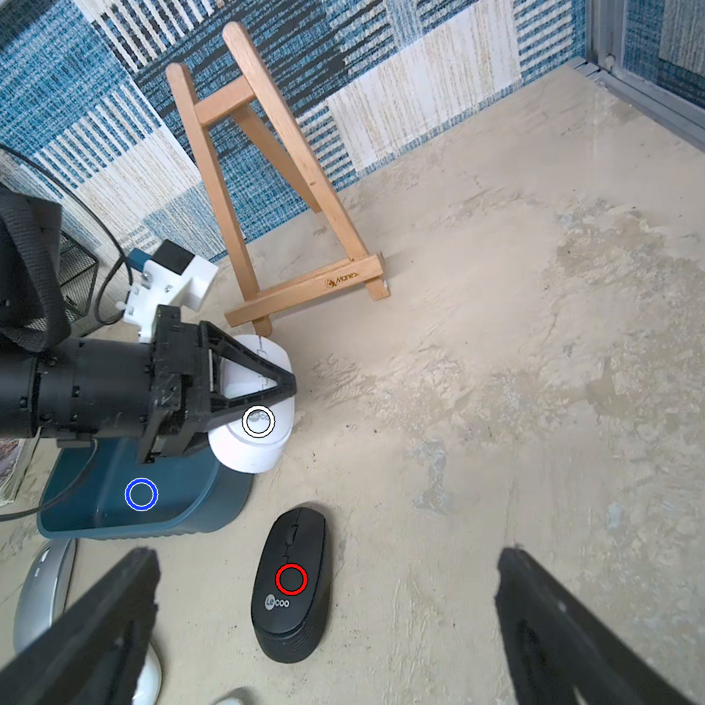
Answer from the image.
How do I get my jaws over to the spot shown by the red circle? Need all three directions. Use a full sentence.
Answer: To touch the spot shown by the red circle, the robot must shift its gripper 2.8 cm left, 18.9 cm down and 13.1 cm forward.
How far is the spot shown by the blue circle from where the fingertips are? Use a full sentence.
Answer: The spot shown by the blue circle is located 43.0 cm from the end effector's fingertips.
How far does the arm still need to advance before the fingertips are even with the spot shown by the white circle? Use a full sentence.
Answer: Only counting the approach direction, the spot shown by the white circle is forward of the fingertip plane by 17.6 cm.
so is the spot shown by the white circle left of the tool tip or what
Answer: Yes
